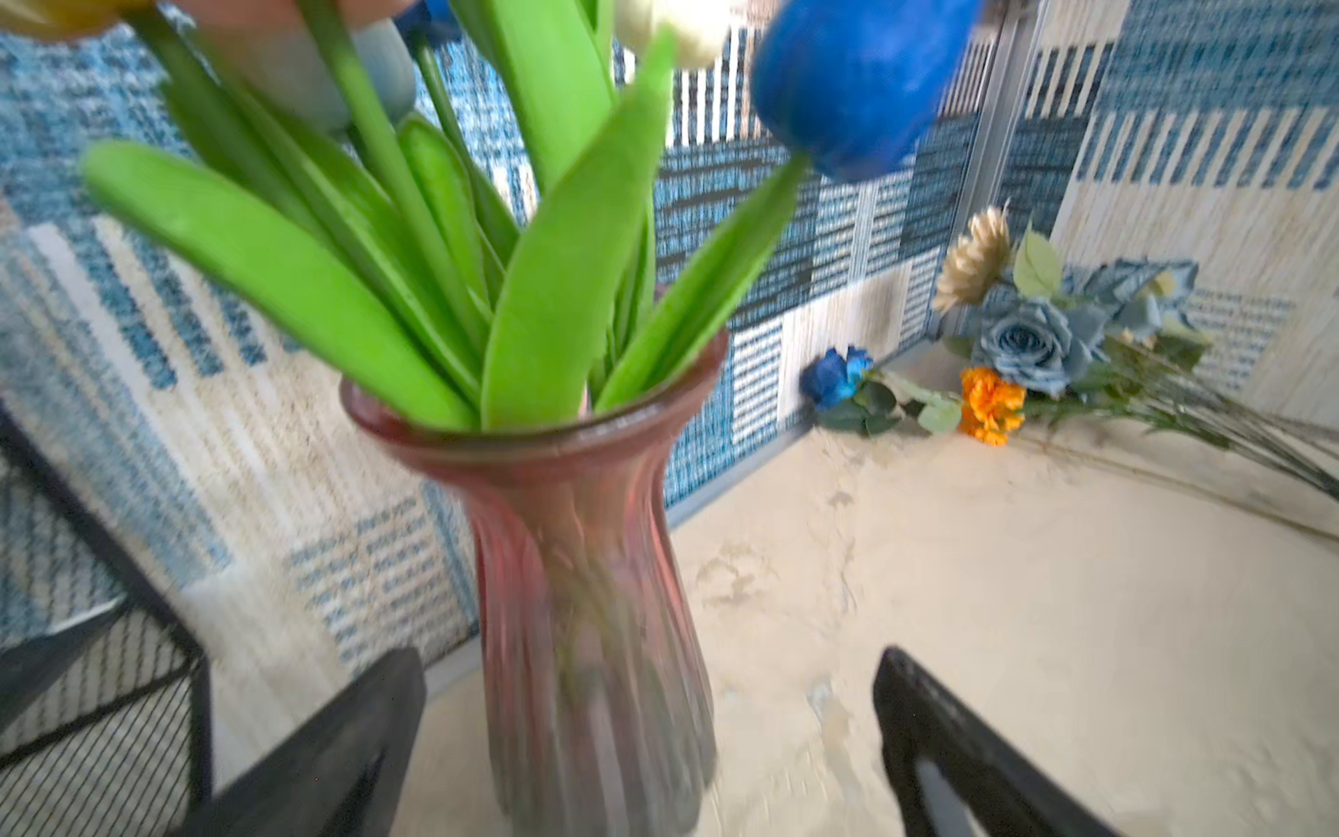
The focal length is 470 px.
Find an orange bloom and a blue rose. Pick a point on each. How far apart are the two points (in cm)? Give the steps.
Orange bloom: pixel (992, 399), depth: about 42.1 cm
Blue rose: pixel (1039, 341), depth: about 39.9 cm
Difference across the image: about 5.2 cm
Depth difference = 42.1 - 39.9 = 2.2 cm
Distance = sqrt(difference across the image^2 + depth difference^2) = sqrt(5.2^2 + 2.2^2) = 5.6 cm
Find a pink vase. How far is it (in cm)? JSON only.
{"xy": [602, 736], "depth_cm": 16.9}
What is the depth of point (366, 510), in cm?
25.5
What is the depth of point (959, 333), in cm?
47.0
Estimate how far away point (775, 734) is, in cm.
24.3
